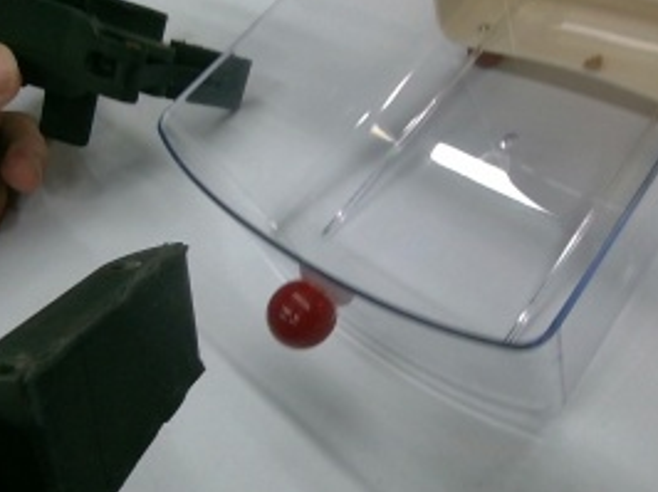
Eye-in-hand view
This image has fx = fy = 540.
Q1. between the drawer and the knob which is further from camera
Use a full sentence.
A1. For the drawer versus the knob, the deeper object is the drawer.

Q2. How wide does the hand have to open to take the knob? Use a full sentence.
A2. The physical width of the knob comes out to 16mm.

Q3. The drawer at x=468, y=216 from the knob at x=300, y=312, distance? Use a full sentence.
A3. Measured in 3D, the distance from the drawer to the knob is 79mm.

